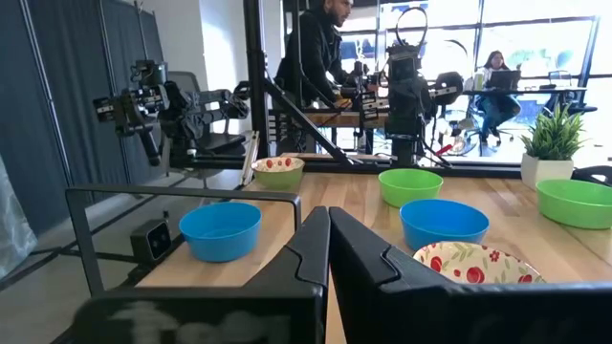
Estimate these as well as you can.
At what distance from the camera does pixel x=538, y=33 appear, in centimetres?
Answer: In this image, the depth of pixel x=538, y=33 is roughly 389.4 cm.
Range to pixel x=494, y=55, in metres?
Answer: The distance from the camera to pixel x=494, y=55 is 4.005 m.
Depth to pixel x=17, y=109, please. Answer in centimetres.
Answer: The z-distance from the camera to pixel x=17, y=109 is 204.7 cm.
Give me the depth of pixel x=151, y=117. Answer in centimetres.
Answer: The distance from the camera to pixel x=151, y=117 is 74.4 cm.
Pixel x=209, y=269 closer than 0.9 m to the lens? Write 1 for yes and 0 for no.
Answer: 1
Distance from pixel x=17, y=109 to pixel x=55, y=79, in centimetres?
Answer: Taking depth into account, pixel x=55, y=79 and pixel x=17, y=109 are 35.7 cm apart.
